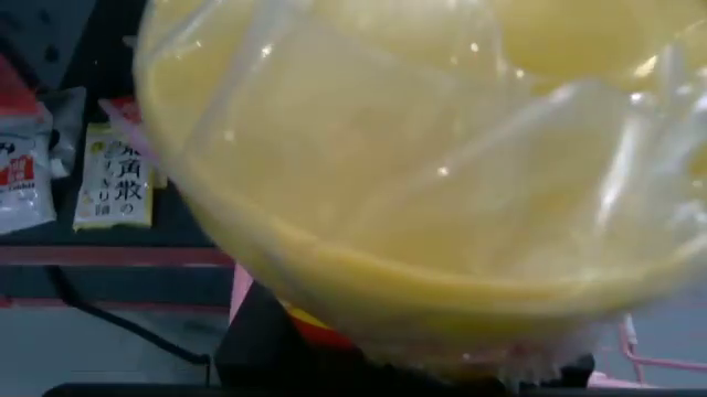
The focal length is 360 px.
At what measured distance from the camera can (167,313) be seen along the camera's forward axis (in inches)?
38.98

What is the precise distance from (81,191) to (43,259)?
12.2 centimetres

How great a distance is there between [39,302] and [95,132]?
0.660 m

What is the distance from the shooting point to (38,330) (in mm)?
1031

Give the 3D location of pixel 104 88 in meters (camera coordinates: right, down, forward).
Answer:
(-0.438, -0.196, 0.638)

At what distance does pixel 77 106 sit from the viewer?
25.34 inches

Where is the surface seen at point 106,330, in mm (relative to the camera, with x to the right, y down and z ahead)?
(-685, 363, 1010)

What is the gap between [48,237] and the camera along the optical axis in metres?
0.580

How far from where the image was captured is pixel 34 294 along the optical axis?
995 millimetres

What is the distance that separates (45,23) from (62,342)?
2.940 feet

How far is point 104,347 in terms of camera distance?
3.278 feet

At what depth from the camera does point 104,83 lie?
630 millimetres

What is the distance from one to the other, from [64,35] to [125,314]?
2.398 feet

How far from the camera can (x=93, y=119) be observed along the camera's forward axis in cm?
64.8

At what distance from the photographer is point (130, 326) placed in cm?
100.3

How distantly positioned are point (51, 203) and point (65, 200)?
0.019 meters

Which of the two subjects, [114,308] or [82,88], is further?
[114,308]

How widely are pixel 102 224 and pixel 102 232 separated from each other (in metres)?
0.012

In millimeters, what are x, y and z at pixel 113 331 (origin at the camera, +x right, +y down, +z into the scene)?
(-664, 365, 1007)
